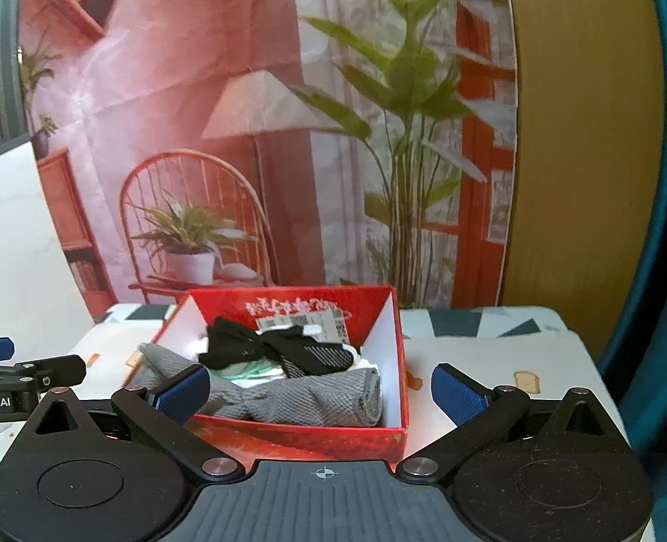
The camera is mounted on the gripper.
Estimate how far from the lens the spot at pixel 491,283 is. Approx. 0.710 m
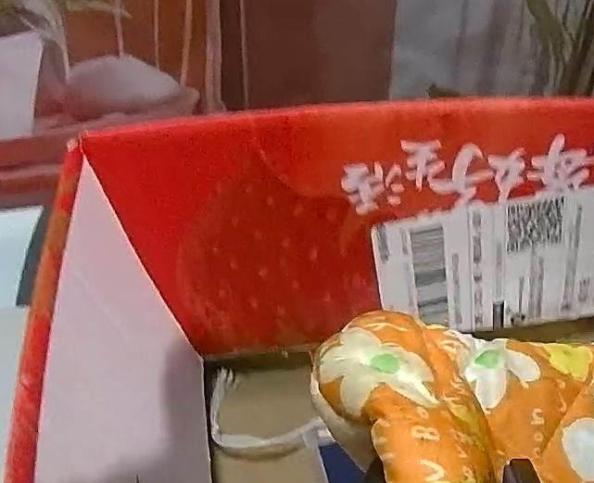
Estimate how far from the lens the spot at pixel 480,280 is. Approx. 0.257 m
